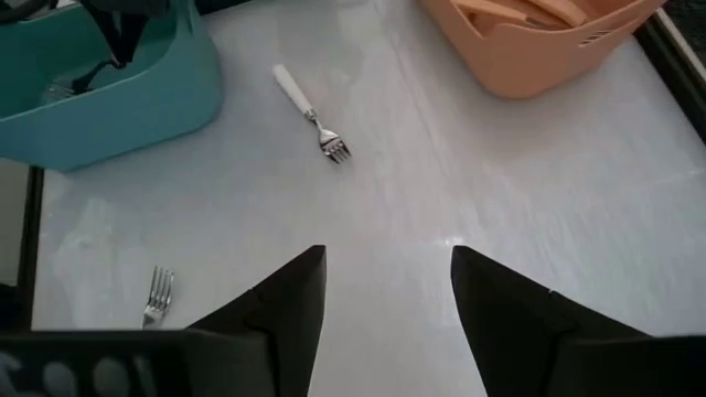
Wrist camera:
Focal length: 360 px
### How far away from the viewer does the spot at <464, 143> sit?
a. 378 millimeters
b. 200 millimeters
a

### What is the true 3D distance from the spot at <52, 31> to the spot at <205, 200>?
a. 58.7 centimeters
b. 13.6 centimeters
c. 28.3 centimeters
c

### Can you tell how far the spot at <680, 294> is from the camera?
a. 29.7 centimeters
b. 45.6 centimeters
a

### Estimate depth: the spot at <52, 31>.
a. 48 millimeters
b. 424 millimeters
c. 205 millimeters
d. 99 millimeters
b

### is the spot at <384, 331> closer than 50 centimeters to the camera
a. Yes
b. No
a

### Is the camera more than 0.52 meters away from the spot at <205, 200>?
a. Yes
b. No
b

